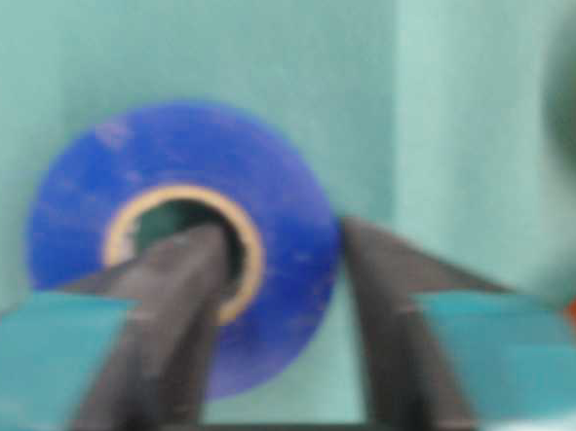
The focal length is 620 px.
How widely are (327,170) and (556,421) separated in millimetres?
99

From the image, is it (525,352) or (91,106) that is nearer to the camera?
(525,352)

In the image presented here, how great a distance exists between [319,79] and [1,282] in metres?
0.087

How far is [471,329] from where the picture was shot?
0.083 meters

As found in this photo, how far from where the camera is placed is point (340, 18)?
151 mm

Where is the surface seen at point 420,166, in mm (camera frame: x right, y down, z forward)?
(34, -13, 162)

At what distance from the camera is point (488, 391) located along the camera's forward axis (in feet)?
0.230

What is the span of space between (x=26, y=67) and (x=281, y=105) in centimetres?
6.4

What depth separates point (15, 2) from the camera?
147mm

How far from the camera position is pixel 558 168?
0.164 meters

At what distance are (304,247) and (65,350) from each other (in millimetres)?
77

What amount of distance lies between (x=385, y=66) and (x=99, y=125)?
7.1cm

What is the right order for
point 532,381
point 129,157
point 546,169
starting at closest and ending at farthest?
point 532,381 → point 129,157 → point 546,169

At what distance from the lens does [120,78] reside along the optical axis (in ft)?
0.501

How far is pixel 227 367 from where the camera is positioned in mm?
156

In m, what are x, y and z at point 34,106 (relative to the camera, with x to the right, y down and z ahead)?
(-0.064, -0.027, 0.154)

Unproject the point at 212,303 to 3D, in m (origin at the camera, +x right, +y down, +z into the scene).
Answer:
(-0.017, 0.020, 0.142)

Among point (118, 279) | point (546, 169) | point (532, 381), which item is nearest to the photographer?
point (532, 381)

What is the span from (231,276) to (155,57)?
0.191 feet

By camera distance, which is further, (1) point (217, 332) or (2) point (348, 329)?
(2) point (348, 329)

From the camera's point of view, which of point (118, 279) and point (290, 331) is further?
point (290, 331)

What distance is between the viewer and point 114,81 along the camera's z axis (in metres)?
0.153

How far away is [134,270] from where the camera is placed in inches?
4.40
